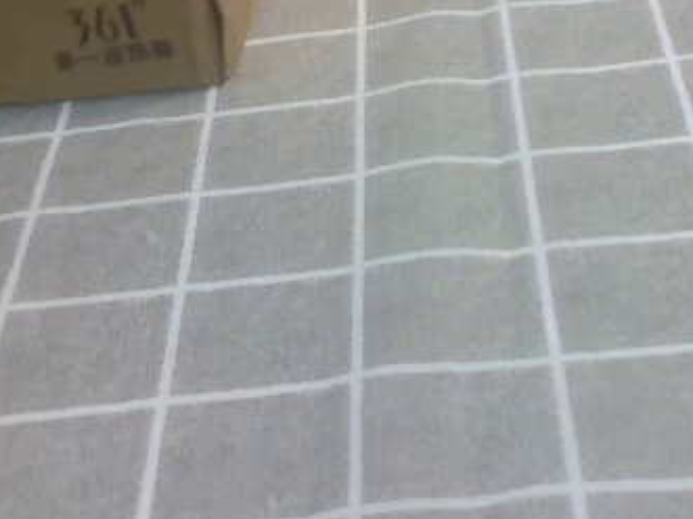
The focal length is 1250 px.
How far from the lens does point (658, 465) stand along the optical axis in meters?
0.270

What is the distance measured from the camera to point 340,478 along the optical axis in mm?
281

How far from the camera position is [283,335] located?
317mm

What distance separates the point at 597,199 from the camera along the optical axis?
13.17 inches

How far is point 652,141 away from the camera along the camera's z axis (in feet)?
1.144

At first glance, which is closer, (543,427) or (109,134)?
(543,427)

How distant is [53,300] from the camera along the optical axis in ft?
1.117

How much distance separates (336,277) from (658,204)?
8.7cm

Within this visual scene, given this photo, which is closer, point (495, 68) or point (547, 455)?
point (547, 455)

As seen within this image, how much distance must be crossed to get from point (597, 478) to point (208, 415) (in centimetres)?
9.2

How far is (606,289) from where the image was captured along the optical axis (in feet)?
1.017

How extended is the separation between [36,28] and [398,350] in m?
0.163

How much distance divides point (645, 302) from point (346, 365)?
0.245 feet

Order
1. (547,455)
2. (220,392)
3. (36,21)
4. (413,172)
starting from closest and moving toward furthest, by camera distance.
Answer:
1. (547,455)
2. (220,392)
3. (413,172)
4. (36,21)

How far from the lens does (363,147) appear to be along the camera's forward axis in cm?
36.7

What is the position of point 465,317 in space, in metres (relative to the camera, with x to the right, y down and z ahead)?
(0.030, 0.014, 0.311)

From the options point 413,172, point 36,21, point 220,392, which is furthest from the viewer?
point 36,21

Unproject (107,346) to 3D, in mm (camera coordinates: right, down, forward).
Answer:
(-61, 22, 324)

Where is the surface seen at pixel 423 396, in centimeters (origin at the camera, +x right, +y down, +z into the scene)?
(1.8, 3.2, 29.5)

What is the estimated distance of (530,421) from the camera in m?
0.284

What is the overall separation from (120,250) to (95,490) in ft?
0.267

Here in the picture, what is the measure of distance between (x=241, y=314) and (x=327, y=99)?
0.092 meters

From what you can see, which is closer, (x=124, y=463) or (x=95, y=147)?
(x=124, y=463)
